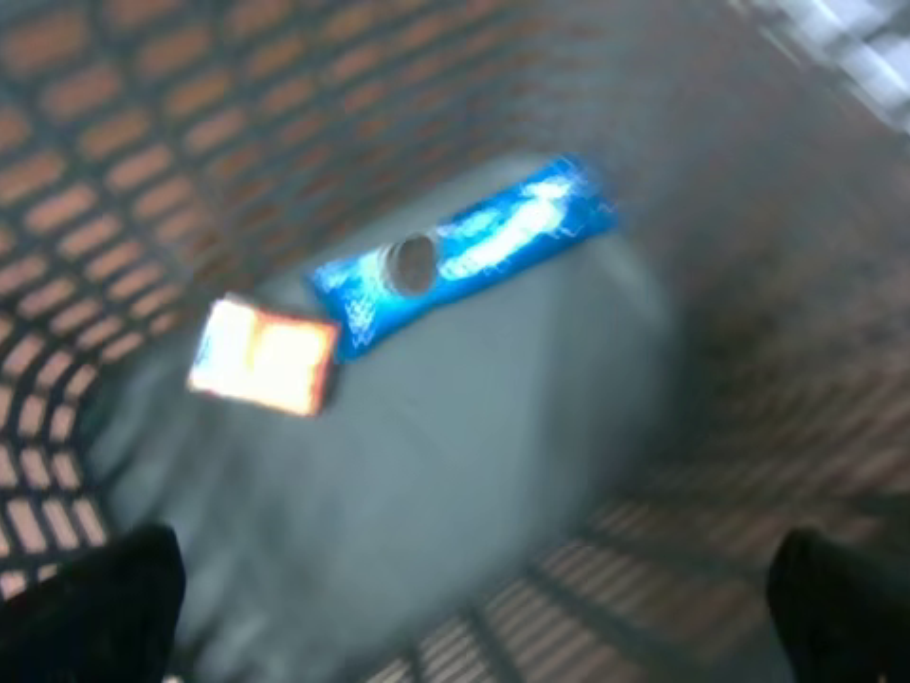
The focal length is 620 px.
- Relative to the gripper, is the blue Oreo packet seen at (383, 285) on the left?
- yes
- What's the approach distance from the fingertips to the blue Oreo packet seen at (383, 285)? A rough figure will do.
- approx. 11 in
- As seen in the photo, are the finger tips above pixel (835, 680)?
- yes
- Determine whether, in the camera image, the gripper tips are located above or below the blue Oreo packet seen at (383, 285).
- below
